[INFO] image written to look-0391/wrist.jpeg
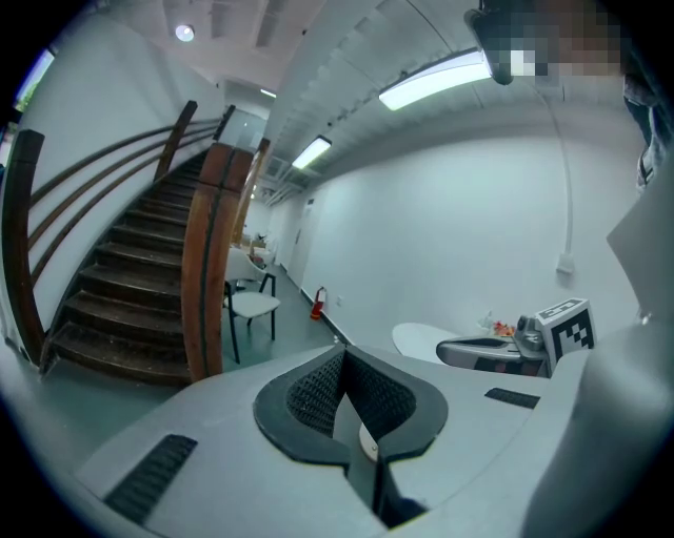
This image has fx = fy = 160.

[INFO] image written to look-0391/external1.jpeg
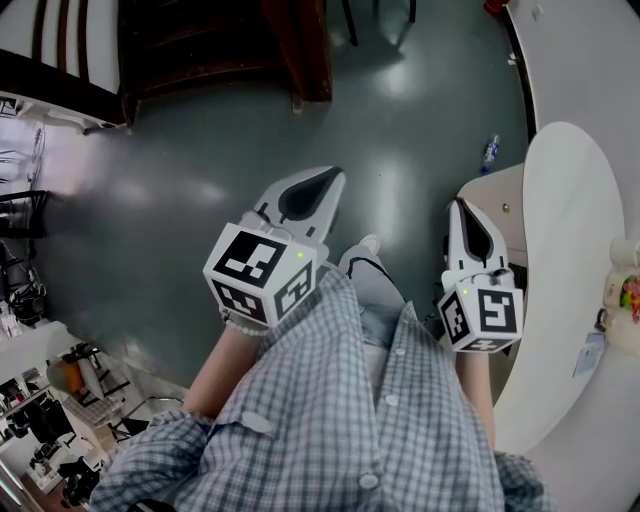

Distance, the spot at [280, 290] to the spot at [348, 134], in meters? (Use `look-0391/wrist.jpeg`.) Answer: 2.77
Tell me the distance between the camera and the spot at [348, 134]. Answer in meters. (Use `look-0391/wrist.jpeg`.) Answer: 1.88
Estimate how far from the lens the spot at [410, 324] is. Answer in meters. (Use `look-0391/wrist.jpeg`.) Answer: 0.80
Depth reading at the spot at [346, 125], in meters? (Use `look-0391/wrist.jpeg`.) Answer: 1.70
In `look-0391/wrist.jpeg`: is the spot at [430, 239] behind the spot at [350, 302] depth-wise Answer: no
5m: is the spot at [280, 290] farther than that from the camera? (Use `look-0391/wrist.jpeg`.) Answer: no
